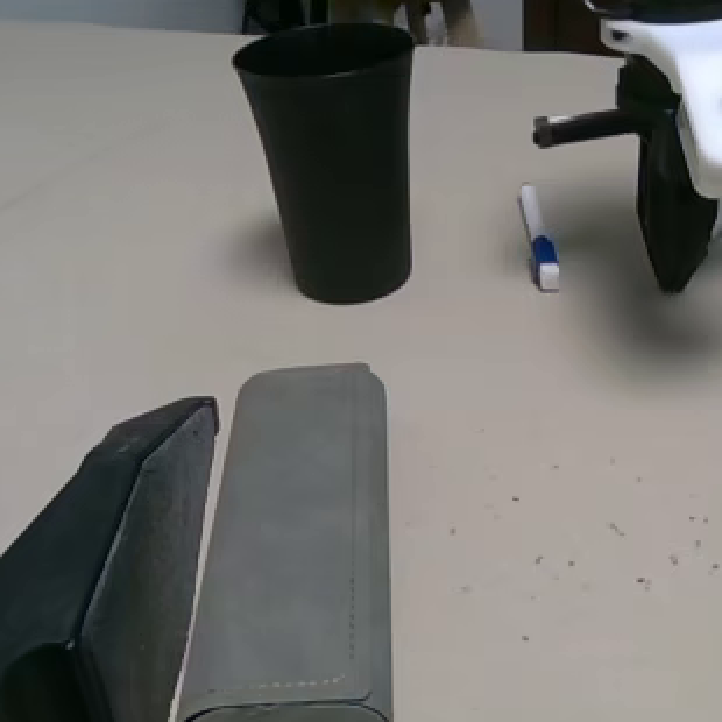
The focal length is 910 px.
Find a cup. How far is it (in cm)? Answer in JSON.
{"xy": [324, 87], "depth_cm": 36.8}
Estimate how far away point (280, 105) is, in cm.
37.9
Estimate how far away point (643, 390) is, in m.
0.369
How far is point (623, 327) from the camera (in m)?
0.408
